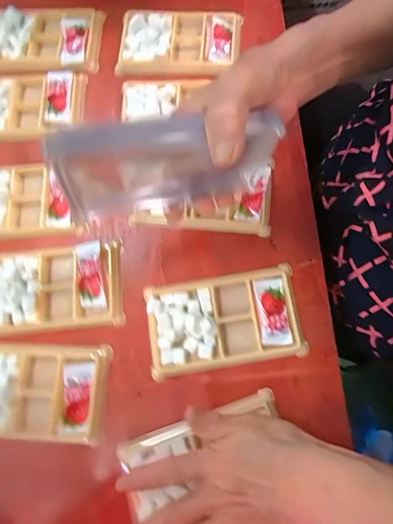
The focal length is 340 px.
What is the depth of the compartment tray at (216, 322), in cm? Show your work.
Opposite edges: (149, 335), (296, 309)
True size ≈ 13.3 cm
Size in pixels = √((296 - 149)² + (335 - 309)²) = 149 px
Depth = focal length · true size / size in pixels = 340 · 13.3 / 149 = 30.3 cm
